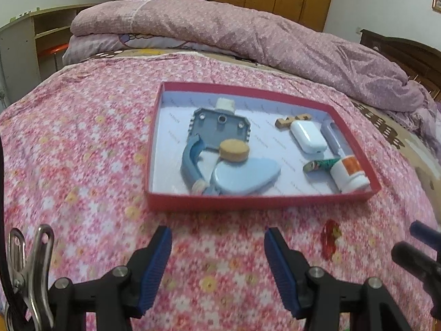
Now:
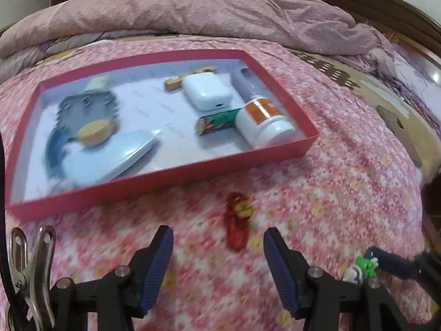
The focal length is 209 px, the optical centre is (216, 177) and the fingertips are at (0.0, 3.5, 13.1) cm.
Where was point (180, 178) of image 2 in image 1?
[297, 203]
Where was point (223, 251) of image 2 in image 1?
[319, 258]
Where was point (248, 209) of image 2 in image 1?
[338, 232]
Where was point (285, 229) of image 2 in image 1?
[353, 251]
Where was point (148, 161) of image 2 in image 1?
[273, 185]
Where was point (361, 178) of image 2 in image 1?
[399, 224]
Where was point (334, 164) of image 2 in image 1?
[384, 211]
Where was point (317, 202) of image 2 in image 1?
[372, 236]
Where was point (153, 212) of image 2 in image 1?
[278, 223]
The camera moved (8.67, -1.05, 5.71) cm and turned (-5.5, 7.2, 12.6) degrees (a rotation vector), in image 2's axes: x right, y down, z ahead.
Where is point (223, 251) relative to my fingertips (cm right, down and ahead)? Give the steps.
Match in image 1: (319, 258)
Lens distortion: too large to triangulate
Depth ≈ 13.9 cm
Right of the camera ≈ 0.5 cm
Down from the camera ≈ 5.1 cm
From the fingertips = (right, down, depth) - fingertips = (0.5, 5.1, 13.9) - (0.0, 3.5, 13.1) = (0.5, 1.6, 0.8) cm
Between the fingers? maybe
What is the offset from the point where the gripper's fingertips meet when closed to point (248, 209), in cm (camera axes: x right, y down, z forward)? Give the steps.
Match in image 1: (338, 232)
Lens distortion: too large to triangulate
Depth ≈ 14.6 cm
Right of the camera = (x - centre x) × depth / focal length = (248 - 216) × 14.6 / 209 = 2.2 cm
Down from the camera = (y - centre y) × depth / focal length = (209 - 177) × 14.6 / 209 = 2.2 cm
From the fingertips = (right, down, depth) - fingertips = (2.2, 2.2, 14.6) - (0.0, 3.5, 13.1) = (2.2, -1.3, 1.5) cm
Between the fingers? no
